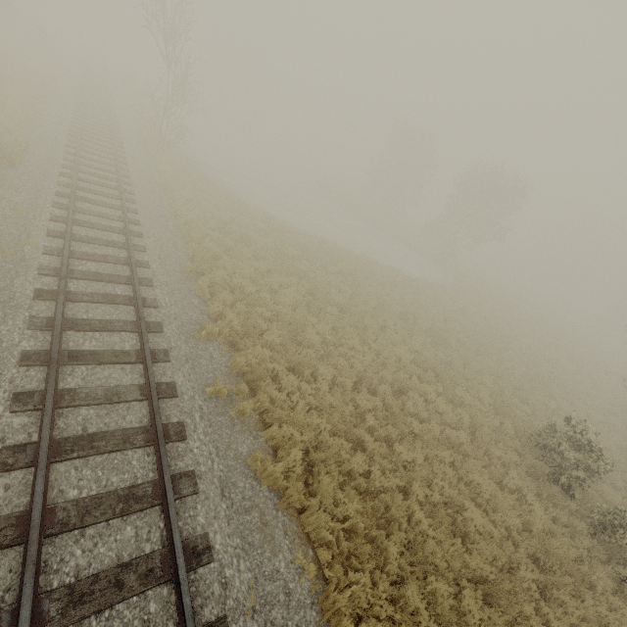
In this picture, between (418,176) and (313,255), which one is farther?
(418,176)

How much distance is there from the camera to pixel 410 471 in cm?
810

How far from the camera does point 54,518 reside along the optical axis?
4.09 meters

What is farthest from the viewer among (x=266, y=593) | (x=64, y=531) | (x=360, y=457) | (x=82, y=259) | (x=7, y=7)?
(x=7, y=7)

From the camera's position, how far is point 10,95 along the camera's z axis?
58.1ft

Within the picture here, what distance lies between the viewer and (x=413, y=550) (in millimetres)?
6516

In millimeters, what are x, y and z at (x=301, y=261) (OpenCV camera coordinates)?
(-642, -2748, 16438)

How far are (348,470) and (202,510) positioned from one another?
382 cm

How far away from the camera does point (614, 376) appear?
1025 inches

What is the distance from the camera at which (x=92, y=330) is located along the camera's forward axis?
678 centimetres

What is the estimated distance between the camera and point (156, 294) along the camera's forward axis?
8750 mm

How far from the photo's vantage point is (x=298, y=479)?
662cm

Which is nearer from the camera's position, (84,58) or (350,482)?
(350,482)

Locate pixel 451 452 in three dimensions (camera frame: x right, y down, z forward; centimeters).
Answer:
(420, 423, 957)

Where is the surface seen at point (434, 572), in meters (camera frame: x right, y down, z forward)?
(2.36, 5.05, 6.11)

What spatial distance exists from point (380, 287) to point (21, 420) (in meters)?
16.1

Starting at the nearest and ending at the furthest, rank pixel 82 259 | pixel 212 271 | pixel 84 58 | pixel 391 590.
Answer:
pixel 391 590
pixel 82 259
pixel 212 271
pixel 84 58

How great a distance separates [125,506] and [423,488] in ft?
21.2

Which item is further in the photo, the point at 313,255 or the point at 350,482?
the point at 313,255

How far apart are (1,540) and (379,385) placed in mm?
9630
